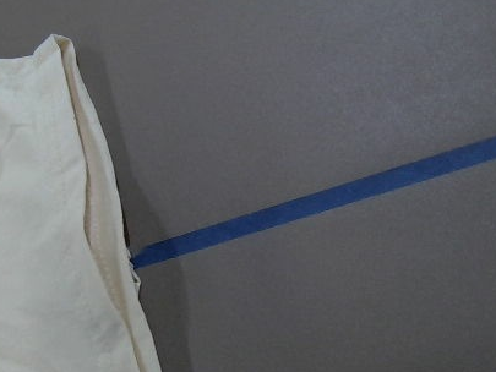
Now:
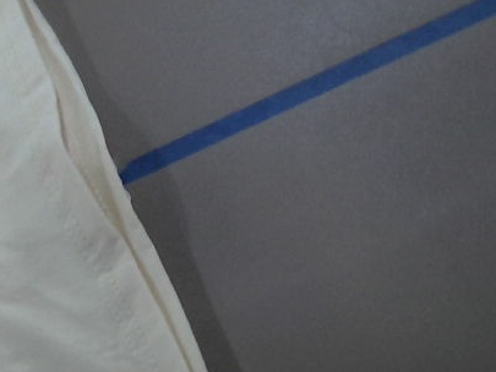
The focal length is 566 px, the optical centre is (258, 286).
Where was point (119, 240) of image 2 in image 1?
[121, 326]
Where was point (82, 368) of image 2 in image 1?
out of view
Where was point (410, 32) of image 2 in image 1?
[424, 160]
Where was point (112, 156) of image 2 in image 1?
[128, 242]
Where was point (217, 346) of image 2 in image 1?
out of view
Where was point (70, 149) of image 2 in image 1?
[90, 233]
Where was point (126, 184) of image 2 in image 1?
[138, 268]
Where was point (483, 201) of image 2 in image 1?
[468, 341]
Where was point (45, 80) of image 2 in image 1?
[79, 162]
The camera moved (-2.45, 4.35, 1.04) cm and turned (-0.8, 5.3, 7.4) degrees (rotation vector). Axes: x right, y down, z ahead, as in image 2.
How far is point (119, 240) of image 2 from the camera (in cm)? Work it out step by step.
Match in image 1: (121, 326)
Lens distortion: small
Corrected for the turn = (121, 326) rotated by (0.8, -5.3, -7.4) degrees = (71, 340)
Shift in y = 340 - 240 = 100 px
Pixels from centre = 340 - 286 = 54 px
Depth = (focal length * move down - pixels from centre * move ahead) / shift = (566 * 4.35 - 54 * 1.04) / 100 = (2462.1 - 56.16) / 100 = 2405.94 / 100 = 24.1 cm
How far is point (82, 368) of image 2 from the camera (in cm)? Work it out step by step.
Match in image 1: out of view, so can't triangulate
Depth: about 24.0 cm
